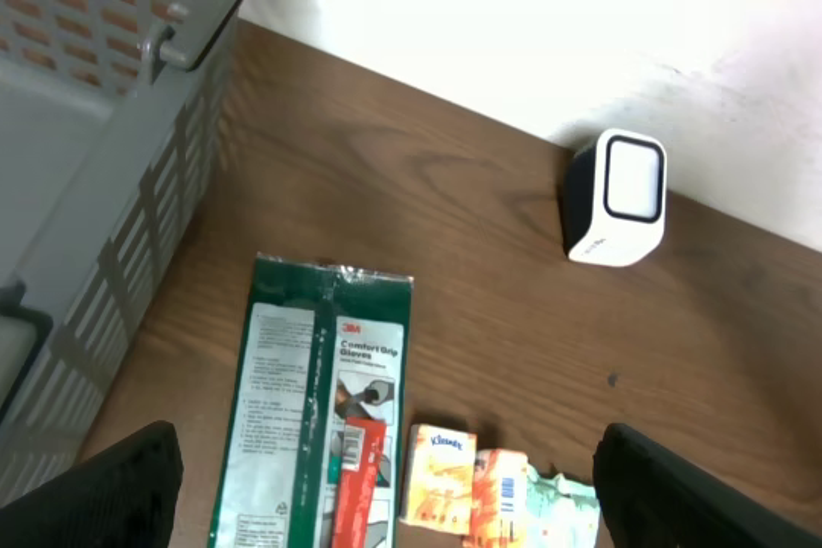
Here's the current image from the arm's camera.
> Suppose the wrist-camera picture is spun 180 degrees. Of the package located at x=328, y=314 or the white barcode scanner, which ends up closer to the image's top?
the package
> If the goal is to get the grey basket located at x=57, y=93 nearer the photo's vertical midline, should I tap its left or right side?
left
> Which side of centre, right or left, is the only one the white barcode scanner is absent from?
left
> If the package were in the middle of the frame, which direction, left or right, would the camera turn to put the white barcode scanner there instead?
right
